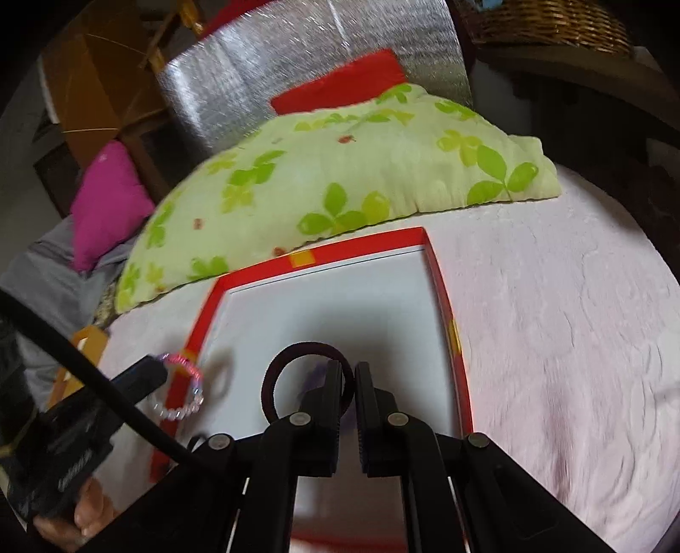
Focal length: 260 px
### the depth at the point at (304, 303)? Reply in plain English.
The scene depth at the point at (304, 303) is 26.7 cm.

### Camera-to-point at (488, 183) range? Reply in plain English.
The point at (488, 183) is at a depth of 26.2 cm.

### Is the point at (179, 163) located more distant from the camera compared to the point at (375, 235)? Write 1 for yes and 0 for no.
1

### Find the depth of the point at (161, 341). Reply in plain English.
From the viewpoint of this photo, the point at (161, 341) is 33.2 cm away.

